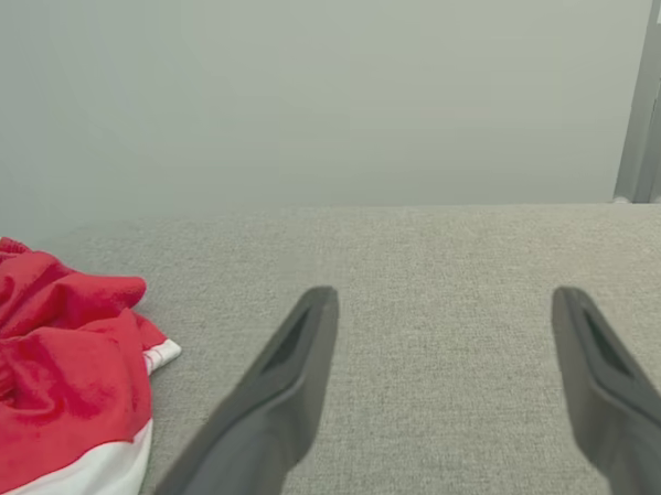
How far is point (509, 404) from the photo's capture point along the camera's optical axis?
22.5 centimetres

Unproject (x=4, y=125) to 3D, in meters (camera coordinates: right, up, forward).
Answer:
(-0.407, 0.154, 0.751)

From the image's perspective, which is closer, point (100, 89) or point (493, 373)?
point (493, 373)

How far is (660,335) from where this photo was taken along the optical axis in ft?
0.82

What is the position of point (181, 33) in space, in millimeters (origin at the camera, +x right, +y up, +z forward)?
(-169, 250, 670)

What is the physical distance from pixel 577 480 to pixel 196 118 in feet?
2.10

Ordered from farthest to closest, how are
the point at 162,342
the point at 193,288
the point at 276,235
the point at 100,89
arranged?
the point at 100,89 > the point at 276,235 > the point at 193,288 > the point at 162,342

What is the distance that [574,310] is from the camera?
0.09 metres

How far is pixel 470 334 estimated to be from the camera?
0.882 feet

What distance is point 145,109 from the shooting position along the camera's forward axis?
2.365 ft

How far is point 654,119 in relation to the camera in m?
0.65

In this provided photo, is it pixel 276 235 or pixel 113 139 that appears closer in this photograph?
pixel 276 235

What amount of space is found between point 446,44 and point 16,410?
57.6cm

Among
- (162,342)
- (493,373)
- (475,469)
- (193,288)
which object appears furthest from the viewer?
(193,288)

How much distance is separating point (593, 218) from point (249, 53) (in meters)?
0.46

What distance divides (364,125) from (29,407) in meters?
0.54

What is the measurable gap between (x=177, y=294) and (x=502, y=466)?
214 millimetres

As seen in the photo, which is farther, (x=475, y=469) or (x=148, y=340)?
(x=148, y=340)

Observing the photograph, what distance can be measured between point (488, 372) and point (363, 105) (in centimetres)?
50.2

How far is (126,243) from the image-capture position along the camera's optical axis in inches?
16.29

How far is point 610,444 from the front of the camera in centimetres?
7.1

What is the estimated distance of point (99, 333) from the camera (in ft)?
0.82

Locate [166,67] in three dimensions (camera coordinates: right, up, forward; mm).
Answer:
(-193, 216, 692)
